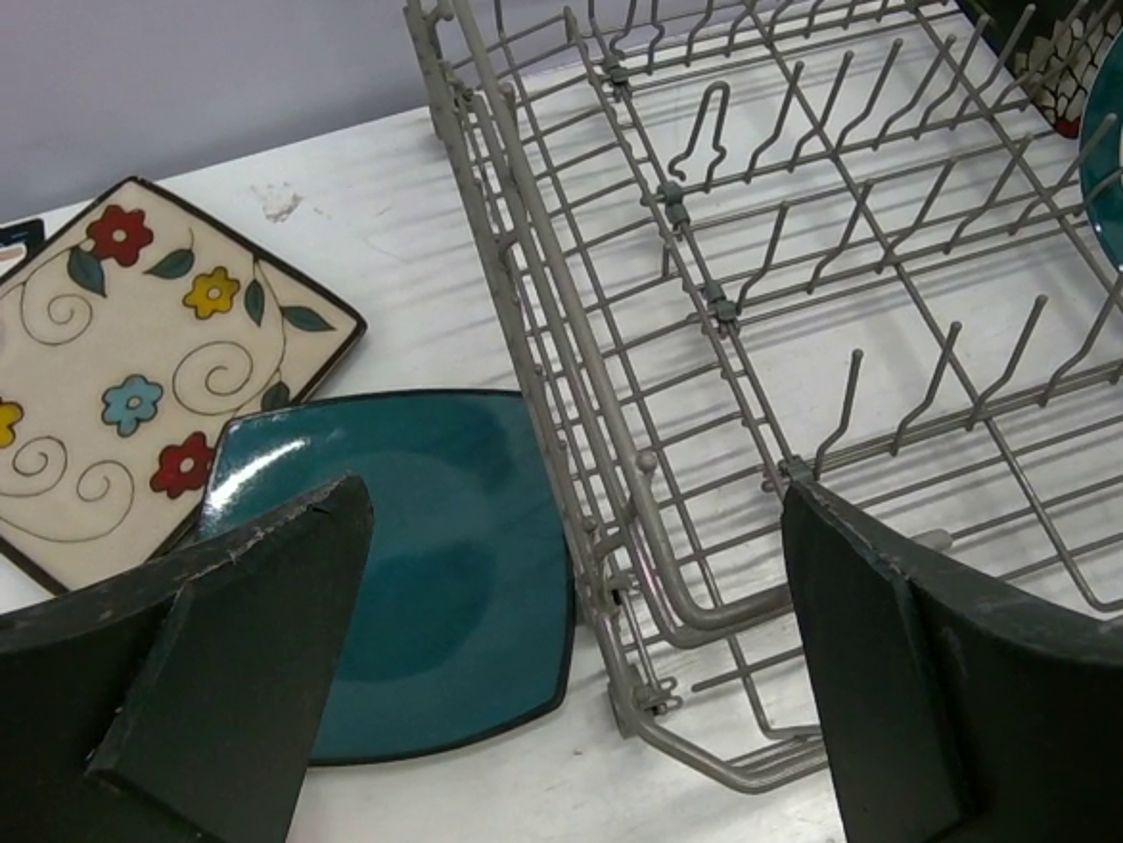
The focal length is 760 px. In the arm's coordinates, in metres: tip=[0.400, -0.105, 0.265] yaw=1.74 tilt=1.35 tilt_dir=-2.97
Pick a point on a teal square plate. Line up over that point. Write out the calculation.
Teal square plate: at (457, 644)
Where the gripper would land: (587, 673)
Gap right in the image: about -0.062 m
Gap up in the image: about 0.011 m
Image right, in the arm's axes = (cos(yaw), sin(yaw)) = (cos(1.74), sin(1.74)) = (-0.168, 0.986)
Image up, in the arm's axes = (-sin(yaw), cos(yaw)) = (-0.986, -0.168)
Move = gap right * image right + gap up * image up = -0.062 * (-0.168, 0.986) + 0.011 * (-0.986, -0.168) = (0.000, -0.063) m
Goal = tip + move = (0.400, -0.105) + (0.000, -0.063) = (0.400, -0.168) m
Length of the move = sqrt(0.000^2 + (-0.063)^2) = 0.063 m
Lined up before moving (within 0.02 m)? 0.063 >= 0.02, so no
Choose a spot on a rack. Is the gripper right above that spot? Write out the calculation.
Rack: at (780, 230)
Where the gripper would land: (587, 673)
Gap right in the image: about 0.116 m
Gap up in the image: about 0.256 m
Image right, in the arm's axes = (cos(yaw), sin(yaw)) = (cos(1.74), sin(1.74)) = (-0.168, 0.986)
Image up, in the arm's axes = (-sin(yaw), cos(yaw)) = (-0.986, -0.168)
Move = gap right * image right + gap up * image up = 0.116 * (-0.168, 0.986) + 0.256 * (-0.986, -0.168) = (-0.272, 0.071) m
Goal = tip + move = (0.400, -0.105) + (-0.272, 0.071) = (0.128, -0.034) m
Length of the move = sqrt((-0.272)^2 + 0.071^2) = 0.281 m
Lined up (within 0.02 m)? 0.281 >= 0.02, so no
